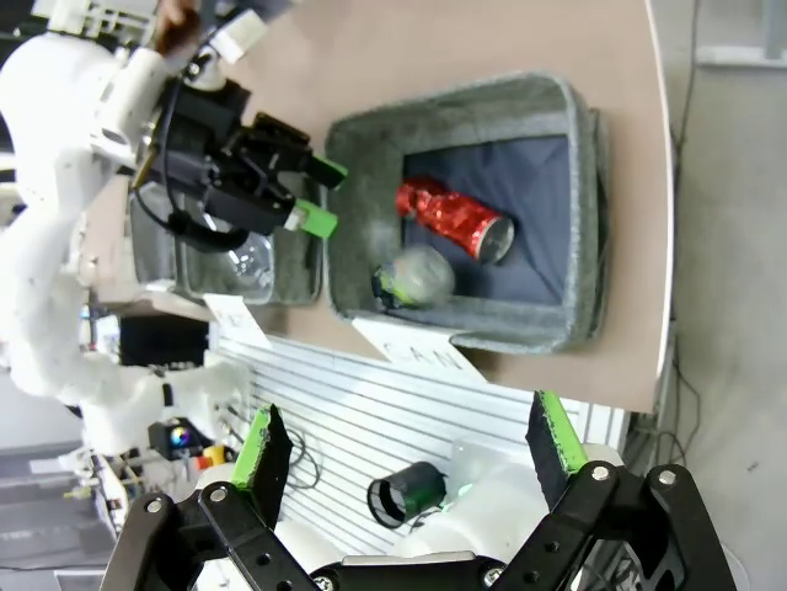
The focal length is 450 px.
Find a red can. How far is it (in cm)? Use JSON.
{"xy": [451, 214], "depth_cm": 41.9}
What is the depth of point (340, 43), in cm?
60.8
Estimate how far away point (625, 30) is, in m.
0.343
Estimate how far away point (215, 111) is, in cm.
30.3
